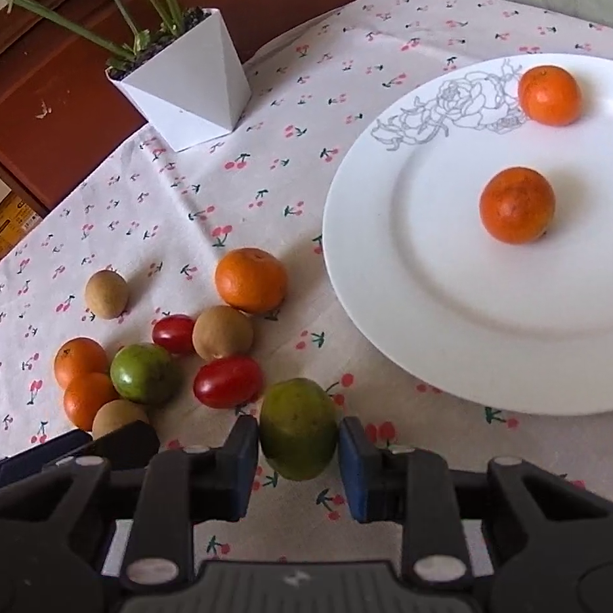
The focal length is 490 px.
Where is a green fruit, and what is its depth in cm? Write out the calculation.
Pixel: (296, 423)
Edge pixels: (298, 378), (298, 480)
Apparent span = 480 - 378 = 102 px
Physical span ~ 3.1 cm
Distance = focal length * physical span / apparent span = 490 * 3.1 / 102 = 14.9 cm
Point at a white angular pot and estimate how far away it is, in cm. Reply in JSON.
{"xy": [194, 92], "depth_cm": 31.6}
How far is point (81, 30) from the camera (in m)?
0.295
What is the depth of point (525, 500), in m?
0.071
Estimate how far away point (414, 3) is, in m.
0.353
